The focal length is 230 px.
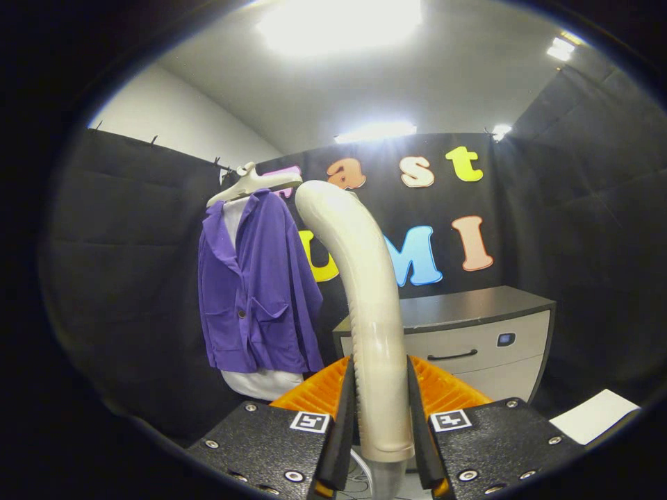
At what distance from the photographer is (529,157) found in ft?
2.202

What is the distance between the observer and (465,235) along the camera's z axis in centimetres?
94.1

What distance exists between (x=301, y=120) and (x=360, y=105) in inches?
30.70

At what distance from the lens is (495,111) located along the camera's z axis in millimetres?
1849

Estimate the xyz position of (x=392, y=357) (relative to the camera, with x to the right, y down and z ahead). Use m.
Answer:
(0.028, 0.063, 0.101)

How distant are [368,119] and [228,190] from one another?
259.9 centimetres

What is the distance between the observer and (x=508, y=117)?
74.17 inches

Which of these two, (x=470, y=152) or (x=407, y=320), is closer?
(x=407, y=320)

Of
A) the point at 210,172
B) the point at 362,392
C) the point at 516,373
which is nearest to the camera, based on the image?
the point at 362,392

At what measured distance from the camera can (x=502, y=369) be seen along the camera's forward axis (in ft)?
1.119

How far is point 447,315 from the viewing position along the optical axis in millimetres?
450

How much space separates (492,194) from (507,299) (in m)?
0.766

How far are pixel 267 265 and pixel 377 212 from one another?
2.297 ft

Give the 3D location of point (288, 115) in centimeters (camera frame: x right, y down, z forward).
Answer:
(-66.0, -191.0, 235.6)

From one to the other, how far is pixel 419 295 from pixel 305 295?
1.984 feet

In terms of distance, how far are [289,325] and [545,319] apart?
0.626m

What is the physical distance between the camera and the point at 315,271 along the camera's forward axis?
3.694 ft

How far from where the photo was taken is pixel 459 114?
213.1cm

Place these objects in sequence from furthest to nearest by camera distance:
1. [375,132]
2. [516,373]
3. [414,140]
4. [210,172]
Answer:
1. [375,132]
2. [210,172]
3. [414,140]
4. [516,373]

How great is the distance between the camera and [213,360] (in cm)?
62.6

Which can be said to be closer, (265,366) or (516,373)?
(516,373)

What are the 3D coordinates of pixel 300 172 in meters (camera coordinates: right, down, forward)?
(-0.212, -0.522, 1.278)
